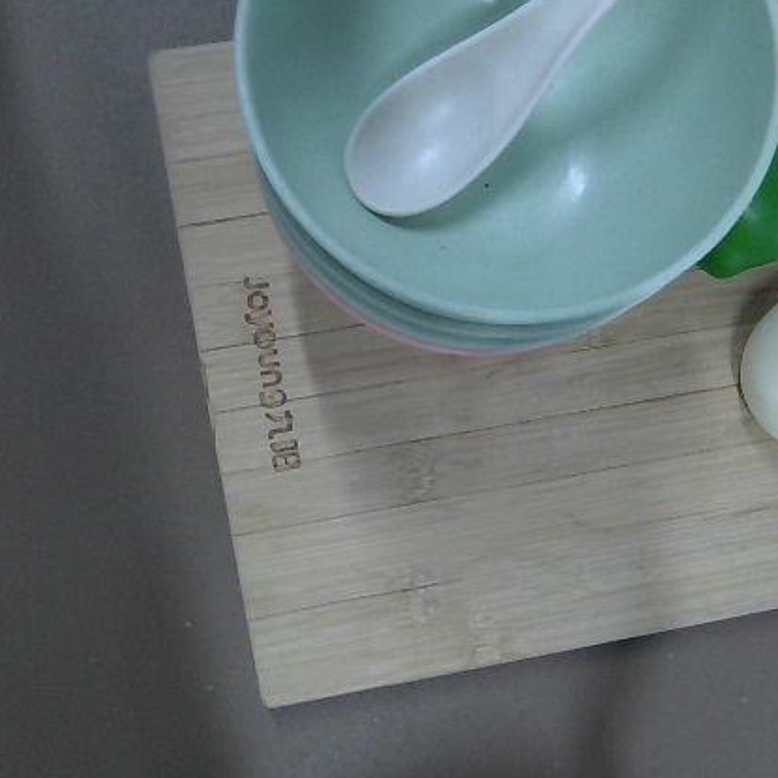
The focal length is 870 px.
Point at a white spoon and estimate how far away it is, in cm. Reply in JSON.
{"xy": [437, 128], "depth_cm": 25.3}
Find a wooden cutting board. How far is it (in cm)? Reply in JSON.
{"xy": [441, 516], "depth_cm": 32.0}
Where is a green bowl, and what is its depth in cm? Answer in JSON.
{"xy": [636, 162], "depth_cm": 25.6}
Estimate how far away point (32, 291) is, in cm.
31.8
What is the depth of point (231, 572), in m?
0.32
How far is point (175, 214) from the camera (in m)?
0.31
